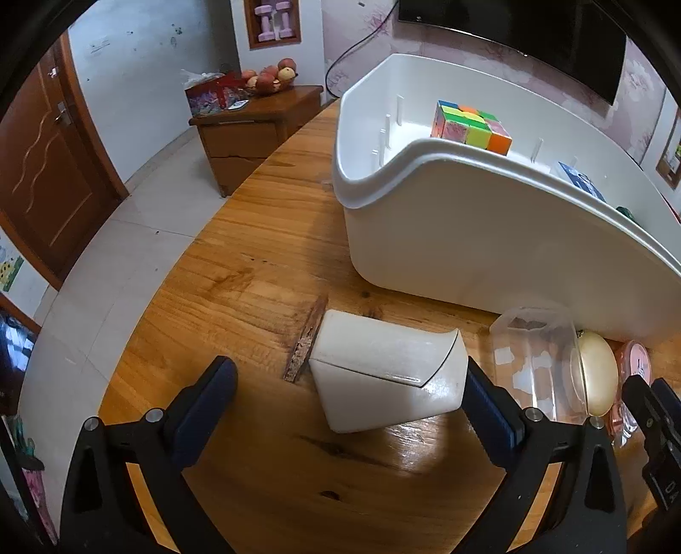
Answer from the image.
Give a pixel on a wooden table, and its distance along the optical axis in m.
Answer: <256, 273>, 0.14 m
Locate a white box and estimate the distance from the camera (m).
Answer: <387, 377>, 0.08 m
